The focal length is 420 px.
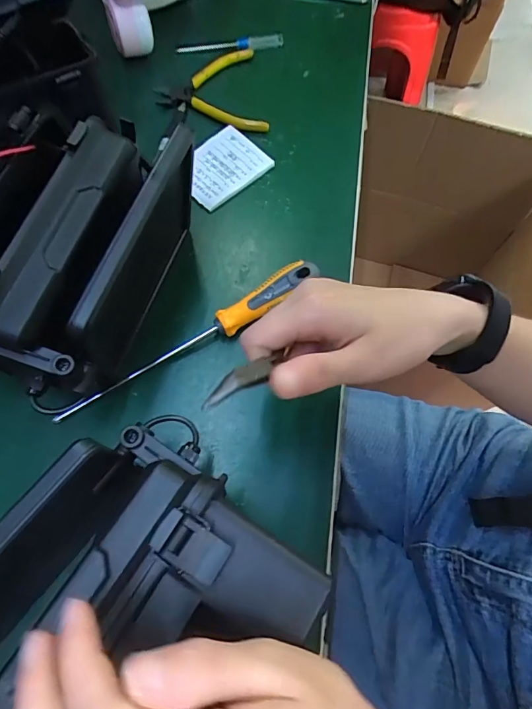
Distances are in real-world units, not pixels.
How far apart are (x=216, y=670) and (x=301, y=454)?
0.182 metres

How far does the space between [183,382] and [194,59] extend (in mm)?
403

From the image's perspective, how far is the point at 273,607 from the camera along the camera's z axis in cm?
20.2

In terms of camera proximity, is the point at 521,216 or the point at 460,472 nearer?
the point at 460,472

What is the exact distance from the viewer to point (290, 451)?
32.0 centimetres

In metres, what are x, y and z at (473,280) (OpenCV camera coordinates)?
(0.135, -0.048, 0.273)

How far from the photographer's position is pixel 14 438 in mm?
323

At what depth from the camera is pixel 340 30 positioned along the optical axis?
1.895ft

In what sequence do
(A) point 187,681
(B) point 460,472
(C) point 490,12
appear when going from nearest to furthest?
(A) point 187,681, (B) point 460,472, (C) point 490,12

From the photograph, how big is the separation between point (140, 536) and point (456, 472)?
13.34 inches

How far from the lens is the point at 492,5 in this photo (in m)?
1.023

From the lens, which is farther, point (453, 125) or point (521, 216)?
point (521, 216)

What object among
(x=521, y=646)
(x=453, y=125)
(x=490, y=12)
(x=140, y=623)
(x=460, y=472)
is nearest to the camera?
(x=140, y=623)

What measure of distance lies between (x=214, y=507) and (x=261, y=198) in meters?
0.301

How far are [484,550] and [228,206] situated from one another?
1.276 feet

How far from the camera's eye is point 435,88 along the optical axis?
128.3 cm

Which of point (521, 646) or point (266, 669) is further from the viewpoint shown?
point (521, 646)

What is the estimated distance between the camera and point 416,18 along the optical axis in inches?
35.91

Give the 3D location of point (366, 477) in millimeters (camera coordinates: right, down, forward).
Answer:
(108, 132, 449)

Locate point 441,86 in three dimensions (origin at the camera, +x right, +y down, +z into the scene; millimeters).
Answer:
(535, -815, 1276)

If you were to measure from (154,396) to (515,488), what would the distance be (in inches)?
13.33

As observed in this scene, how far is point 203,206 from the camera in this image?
400mm

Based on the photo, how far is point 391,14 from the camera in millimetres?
942
